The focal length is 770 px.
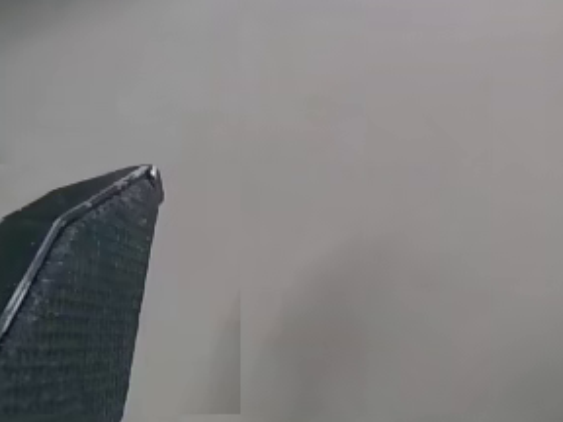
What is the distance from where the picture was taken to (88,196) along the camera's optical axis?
0.084m

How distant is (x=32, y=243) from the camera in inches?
2.96

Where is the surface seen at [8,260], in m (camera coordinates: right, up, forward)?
(-0.025, -0.004, 0.073)

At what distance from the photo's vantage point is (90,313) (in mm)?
80

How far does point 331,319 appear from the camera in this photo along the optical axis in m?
0.120

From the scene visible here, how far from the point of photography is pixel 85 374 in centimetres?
7.8

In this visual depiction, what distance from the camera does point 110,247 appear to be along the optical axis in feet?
0.283

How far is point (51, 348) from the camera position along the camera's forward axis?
7.2 cm

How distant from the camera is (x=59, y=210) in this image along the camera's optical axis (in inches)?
3.20

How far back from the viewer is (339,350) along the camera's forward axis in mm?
114
